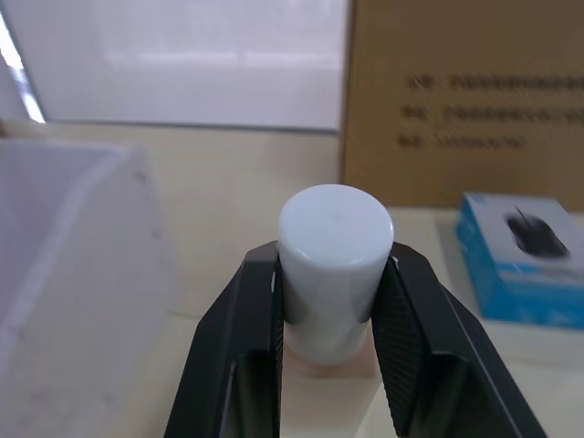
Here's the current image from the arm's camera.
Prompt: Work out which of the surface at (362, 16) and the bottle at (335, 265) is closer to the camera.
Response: bottle at (335, 265)

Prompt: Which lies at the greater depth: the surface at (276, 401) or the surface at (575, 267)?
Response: surface at (575, 267)

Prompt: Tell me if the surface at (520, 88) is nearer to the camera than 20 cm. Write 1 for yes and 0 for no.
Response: 0

